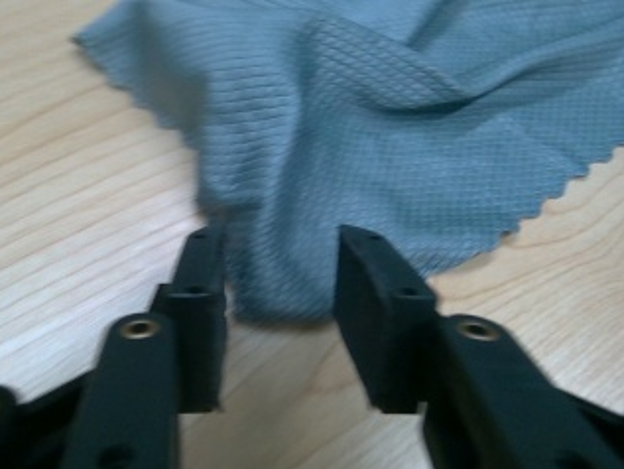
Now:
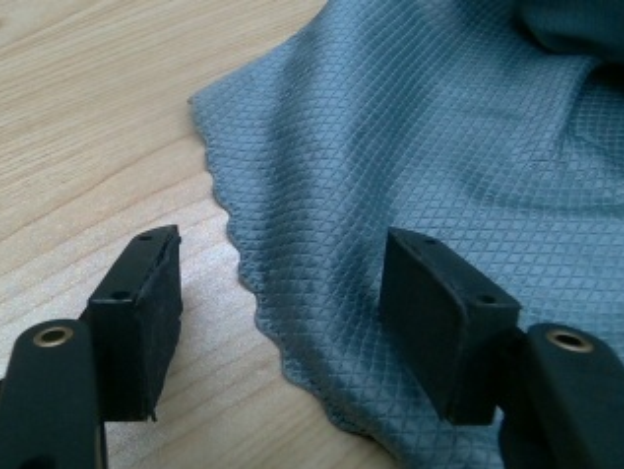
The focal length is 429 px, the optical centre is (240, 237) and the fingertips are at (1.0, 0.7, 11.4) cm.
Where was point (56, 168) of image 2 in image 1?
out of view
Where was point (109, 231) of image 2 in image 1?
[25, 166]
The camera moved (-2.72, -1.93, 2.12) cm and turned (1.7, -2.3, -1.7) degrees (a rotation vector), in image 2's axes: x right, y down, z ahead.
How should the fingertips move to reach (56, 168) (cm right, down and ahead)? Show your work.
In image 1: out of view, so can't triangulate
Depth ~ 13.2 cm
Right of the camera = (x - centre x) * depth / focal length = (56 - 240) * 13.2 / 429 = -5.7 cm
Down from the camera = (y - centre y) * depth / focal length = (168 - 237) * 13.2 / 429 = -2.1 cm
From the fingertips = (right, down, depth) - fingertips = (-5.7, -2.1, 13.2) - (1.0, 0.7, 11.4) = (-6.7, -2.8, 1.8) cm
Between the fingers? no
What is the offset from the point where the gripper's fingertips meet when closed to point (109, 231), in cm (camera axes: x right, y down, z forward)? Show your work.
In image 1: (25, 166)
Lens distortion: small
Without the rotation = (25, 166) rotated by (-1.7, 2.3, 1.7) degrees = (49, 174)
Disparity in x = 49 - 109 = -60 px
Pixels from centre = 49 - 240 = -191 px
Depth = (focal length * move right - pixels from centre * move ahead) / disparity = (429 * (-2.72) - (-191) * 2.12) / (-60) = (-1166.88 - (-404.92)) / (-60) = -761.96 / (-60) = 12.7 cm
Right of the camera = (x - centre x) * depth / focal length = (109 - 240) * 12.7 / 429 = -3.9 cm
Down from the camera = (y - centre y) * depth / focal length = (231 - 237) * 12.7 / 429 = -0.2 cm
From the fingertips = (right, down, depth) - fingertips = (-3.9, -0.2, 12.7) - (1.0, 0.7, 11.4) = (-4.9, -0.9, 1.3) cm
Between the fingers? no
